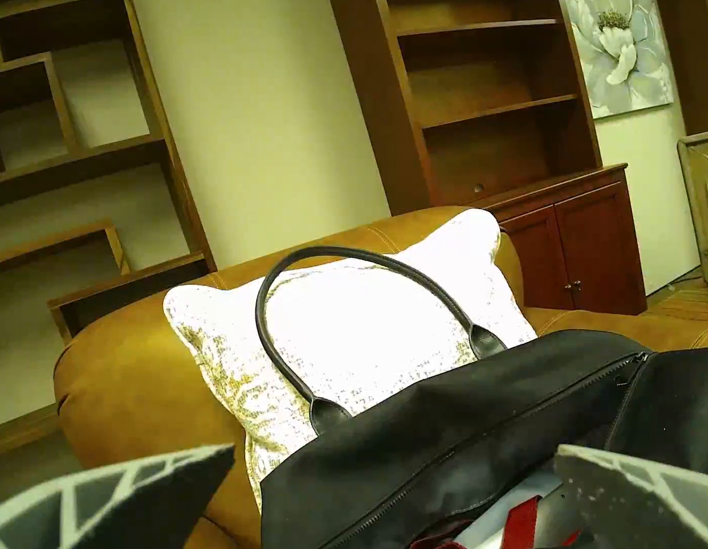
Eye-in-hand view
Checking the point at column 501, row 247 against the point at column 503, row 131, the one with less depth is the point at column 501, row 247.
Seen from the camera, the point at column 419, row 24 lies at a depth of 2.01 m.
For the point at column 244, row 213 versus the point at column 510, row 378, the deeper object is the point at column 244, row 213.
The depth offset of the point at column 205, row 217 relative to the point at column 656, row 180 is -1.02 m.
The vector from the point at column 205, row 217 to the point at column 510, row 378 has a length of 1.48 m.
